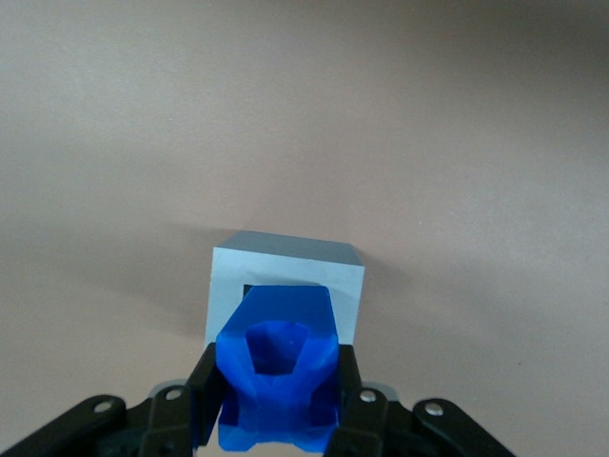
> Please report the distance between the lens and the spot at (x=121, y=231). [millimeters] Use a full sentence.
The spot at (x=121, y=231) lies at roughly 291 mm from the camera.
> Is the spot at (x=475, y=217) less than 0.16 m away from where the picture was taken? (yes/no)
No
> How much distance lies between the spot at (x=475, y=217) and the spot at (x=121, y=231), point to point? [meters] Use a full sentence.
Going straight from the spot at (x=475, y=217) to the spot at (x=121, y=231) covers 0.283 m.
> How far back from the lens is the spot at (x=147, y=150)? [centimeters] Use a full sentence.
The z-distance from the camera to the spot at (x=147, y=150) is 28.3 cm.
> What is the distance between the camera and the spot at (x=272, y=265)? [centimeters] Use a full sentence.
Measured from the camera, the spot at (x=272, y=265) is 21.7 cm away.
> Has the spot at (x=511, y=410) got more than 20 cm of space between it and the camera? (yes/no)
Yes
